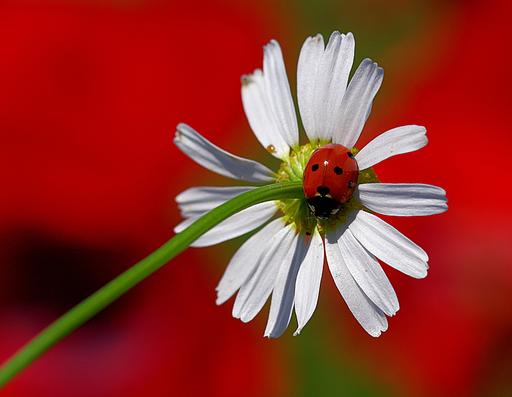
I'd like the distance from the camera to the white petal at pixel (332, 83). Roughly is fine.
7 centimetres
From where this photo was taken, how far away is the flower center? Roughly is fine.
7 centimetres
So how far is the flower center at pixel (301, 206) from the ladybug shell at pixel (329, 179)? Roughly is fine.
1 centimetre
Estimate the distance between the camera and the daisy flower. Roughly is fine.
7 centimetres
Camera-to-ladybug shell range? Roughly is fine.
6 centimetres
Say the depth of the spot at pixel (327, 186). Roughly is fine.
6 centimetres
